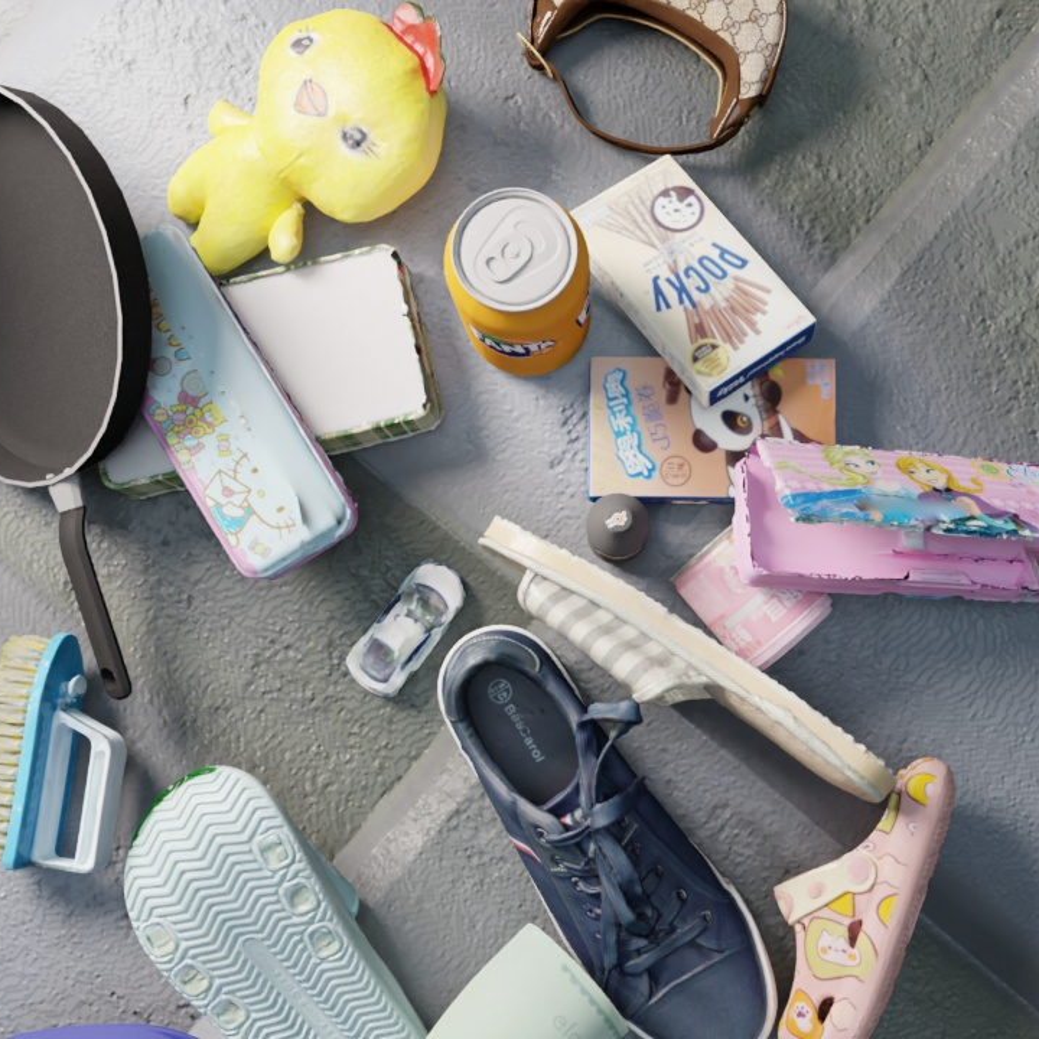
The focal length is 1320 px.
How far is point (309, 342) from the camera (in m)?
0.781
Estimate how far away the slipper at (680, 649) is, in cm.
75.6
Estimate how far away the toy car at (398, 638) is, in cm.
80.2
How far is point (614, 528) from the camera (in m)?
0.750
